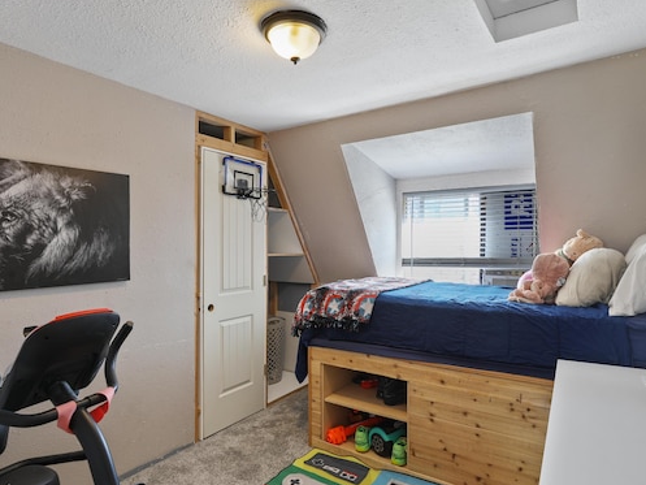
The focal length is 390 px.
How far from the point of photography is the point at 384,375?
2.41m

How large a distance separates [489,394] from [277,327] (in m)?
2.33

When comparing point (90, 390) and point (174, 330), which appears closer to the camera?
point (90, 390)

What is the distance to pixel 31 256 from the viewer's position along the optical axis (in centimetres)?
202

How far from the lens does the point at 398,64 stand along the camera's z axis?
2.03 m

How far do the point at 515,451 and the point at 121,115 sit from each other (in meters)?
2.93

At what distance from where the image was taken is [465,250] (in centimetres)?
340

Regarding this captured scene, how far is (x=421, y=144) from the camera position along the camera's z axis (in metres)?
2.93

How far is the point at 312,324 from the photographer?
2672 millimetres

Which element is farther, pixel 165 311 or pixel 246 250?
pixel 246 250

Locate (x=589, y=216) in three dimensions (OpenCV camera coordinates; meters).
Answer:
(1.67, -0.16, 2.32)

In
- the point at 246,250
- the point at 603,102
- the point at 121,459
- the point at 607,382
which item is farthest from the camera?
the point at 246,250

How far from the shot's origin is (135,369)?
8.09ft

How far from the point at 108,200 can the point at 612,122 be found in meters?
2.88

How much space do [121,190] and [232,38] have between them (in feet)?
3.78

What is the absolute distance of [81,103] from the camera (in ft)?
7.28

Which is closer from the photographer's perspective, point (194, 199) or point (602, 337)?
point (602, 337)

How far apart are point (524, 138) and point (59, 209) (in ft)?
9.60

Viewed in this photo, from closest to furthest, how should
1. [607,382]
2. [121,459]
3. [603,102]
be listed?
1. [607,382]
2. [603,102]
3. [121,459]

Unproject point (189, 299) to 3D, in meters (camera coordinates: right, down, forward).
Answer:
(-0.94, 0.40, 2.78)

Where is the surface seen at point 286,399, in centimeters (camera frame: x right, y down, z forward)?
(-32, 143, 354)

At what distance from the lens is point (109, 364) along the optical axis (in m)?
1.52

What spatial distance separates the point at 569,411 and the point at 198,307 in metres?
2.36
